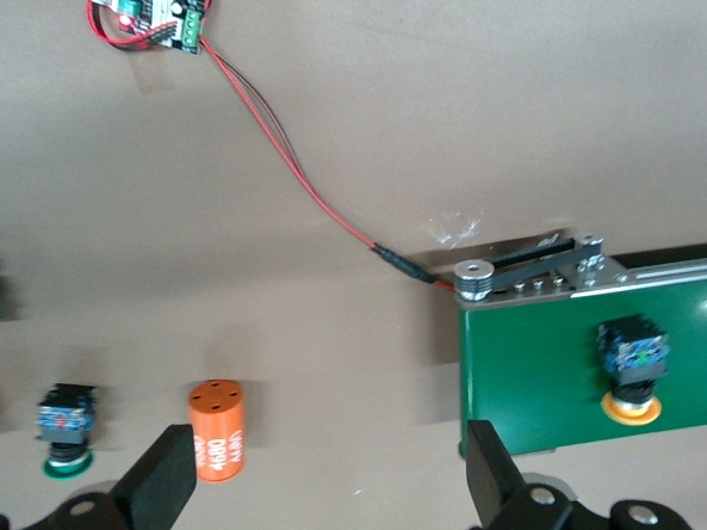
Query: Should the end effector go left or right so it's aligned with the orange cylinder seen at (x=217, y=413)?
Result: left
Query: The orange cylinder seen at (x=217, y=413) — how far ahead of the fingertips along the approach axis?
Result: 20.7 centimeters
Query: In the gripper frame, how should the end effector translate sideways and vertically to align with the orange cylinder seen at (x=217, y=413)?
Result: left 10.9 centimeters / down 8.4 centimeters
